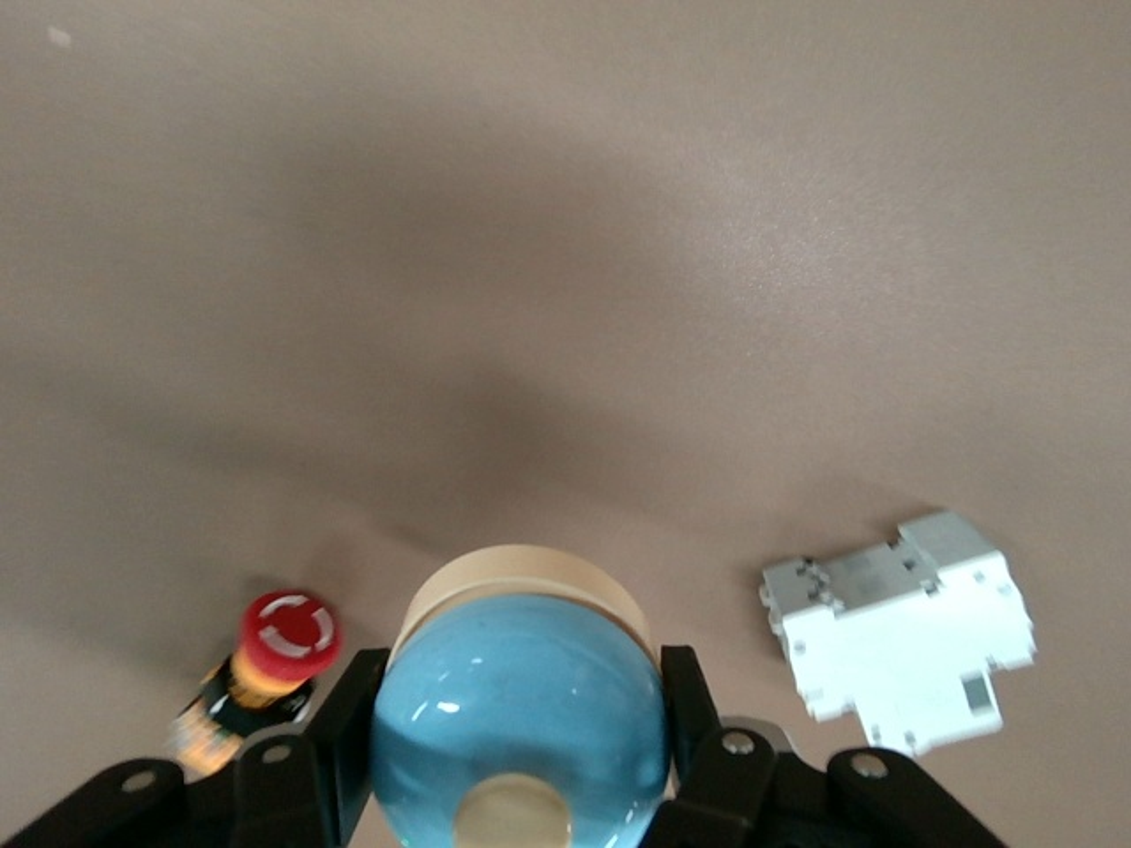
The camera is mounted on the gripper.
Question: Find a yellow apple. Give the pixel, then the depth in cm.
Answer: yellow apple not found

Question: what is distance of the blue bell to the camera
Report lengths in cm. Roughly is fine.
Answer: 12

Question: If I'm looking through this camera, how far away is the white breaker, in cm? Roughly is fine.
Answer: 22

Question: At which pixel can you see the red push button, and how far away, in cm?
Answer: (285, 642), 25 cm

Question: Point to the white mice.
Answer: can't see any white mice

